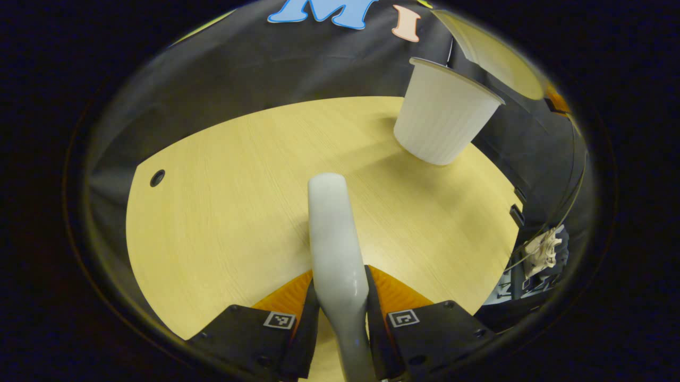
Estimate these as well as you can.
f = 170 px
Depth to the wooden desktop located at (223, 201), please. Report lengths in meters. 0.247
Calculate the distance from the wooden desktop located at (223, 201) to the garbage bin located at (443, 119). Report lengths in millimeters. 448
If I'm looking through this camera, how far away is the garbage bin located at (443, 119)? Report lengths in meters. 0.261
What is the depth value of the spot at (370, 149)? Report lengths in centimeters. 37.8
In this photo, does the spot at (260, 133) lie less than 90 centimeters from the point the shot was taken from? Yes
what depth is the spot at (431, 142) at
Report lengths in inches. 12.8
